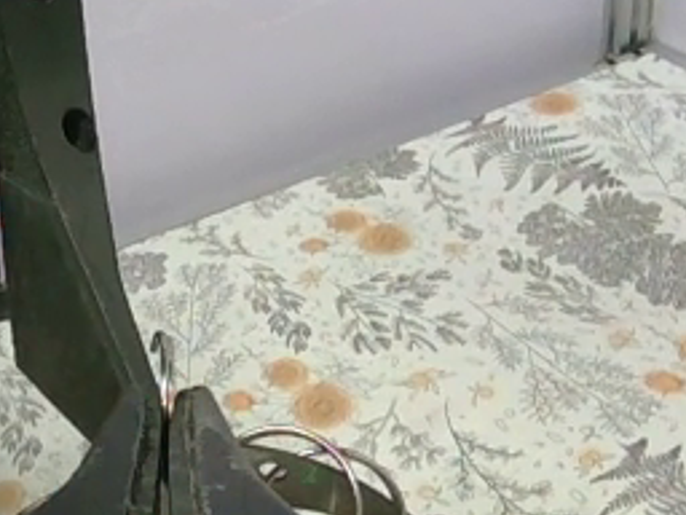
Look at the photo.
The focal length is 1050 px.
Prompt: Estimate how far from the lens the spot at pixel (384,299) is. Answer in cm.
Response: 76.0 cm.

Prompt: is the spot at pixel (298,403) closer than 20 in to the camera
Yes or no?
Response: No.

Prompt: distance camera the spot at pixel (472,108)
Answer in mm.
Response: 1036 mm.

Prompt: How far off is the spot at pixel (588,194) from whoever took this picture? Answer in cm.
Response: 84.1 cm.

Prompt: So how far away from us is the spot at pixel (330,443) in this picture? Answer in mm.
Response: 651 mm.

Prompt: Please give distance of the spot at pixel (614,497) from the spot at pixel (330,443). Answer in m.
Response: 0.164 m.

